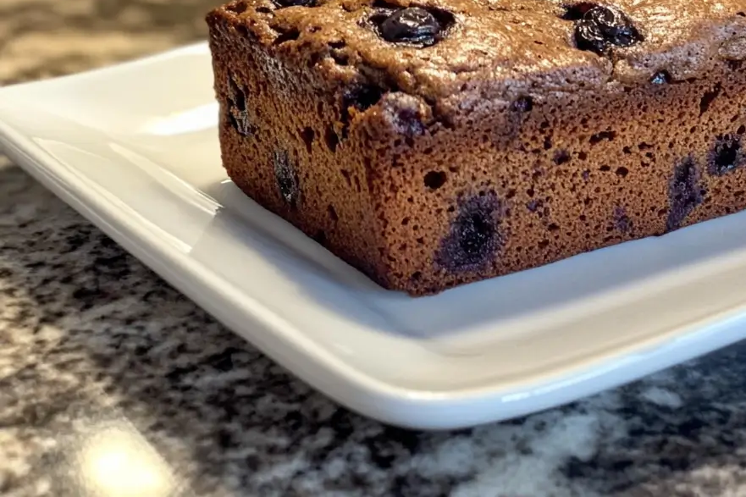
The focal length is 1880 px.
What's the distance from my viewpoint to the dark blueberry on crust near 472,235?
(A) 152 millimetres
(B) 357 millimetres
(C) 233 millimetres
(B) 357 millimetres

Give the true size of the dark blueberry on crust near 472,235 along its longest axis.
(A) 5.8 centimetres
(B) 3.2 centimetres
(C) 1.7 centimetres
(C) 1.7 centimetres

